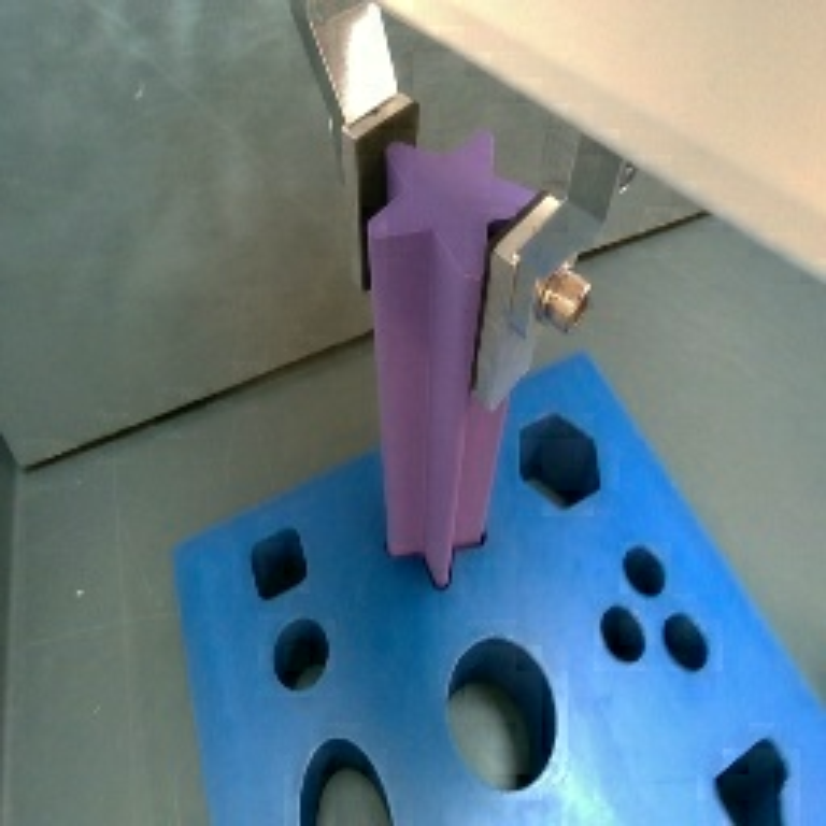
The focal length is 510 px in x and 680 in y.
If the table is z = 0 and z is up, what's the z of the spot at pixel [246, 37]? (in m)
Approximately 0.122 meters
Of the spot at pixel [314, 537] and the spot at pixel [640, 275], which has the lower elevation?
The spot at pixel [640, 275]
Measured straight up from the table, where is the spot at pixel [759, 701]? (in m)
Approximately 0.050 meters
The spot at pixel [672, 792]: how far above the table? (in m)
Approximately 0.049 meters
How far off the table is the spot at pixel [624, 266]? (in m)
Approximately 0.000 meters
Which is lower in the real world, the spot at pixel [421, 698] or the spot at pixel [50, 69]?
The spot at pixel [421, 698]
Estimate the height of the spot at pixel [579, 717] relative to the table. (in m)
Approximately 0.049 meters
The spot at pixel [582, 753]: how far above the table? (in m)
Approximately 0.049 meters
